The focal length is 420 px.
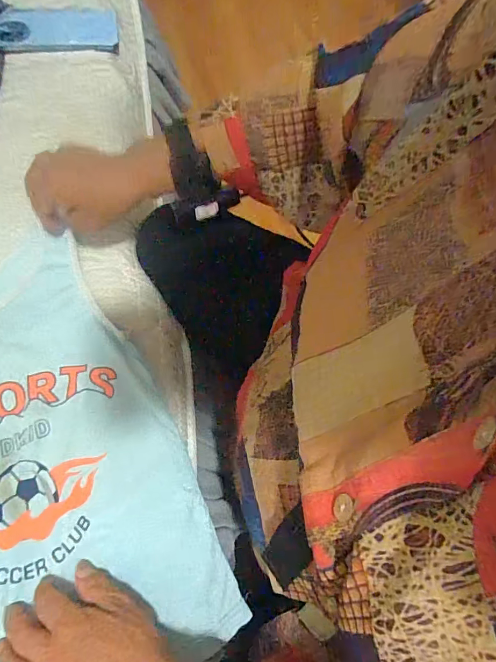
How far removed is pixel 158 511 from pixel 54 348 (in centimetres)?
20.3

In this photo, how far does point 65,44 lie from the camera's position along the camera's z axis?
1.989ft

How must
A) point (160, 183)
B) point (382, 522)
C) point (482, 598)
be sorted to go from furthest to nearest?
1. point (160, 183)
2. point (382, 522)
3. point (482, 598)

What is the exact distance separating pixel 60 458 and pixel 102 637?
0.536ft

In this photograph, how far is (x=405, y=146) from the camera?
0.250 m

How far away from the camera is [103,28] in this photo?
24.57 inches

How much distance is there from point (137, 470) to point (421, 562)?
0.281m

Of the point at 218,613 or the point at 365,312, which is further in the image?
the point at 218,613

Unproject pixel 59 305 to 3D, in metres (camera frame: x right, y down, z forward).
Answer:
(-0.209, -0.023, 0.457)

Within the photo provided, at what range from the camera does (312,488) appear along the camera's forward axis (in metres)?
0.242

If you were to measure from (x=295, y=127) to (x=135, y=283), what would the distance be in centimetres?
23.7

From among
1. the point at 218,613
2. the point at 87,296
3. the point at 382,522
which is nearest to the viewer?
the point at 382,522

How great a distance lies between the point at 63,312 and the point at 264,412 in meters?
0.260

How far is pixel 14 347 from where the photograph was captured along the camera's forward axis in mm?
439

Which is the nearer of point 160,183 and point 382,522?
point 382,522

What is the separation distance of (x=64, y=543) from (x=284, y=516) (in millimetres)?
215

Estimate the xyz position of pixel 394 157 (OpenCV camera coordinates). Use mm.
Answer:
(81, -94, 255)

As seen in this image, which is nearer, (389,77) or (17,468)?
(389,77)

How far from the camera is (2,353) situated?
435 mm

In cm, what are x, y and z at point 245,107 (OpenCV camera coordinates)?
(-0.5, -17.8, 36.6)

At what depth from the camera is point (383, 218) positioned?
0.859 ft

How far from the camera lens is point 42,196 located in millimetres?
418

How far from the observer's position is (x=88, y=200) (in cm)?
41.5
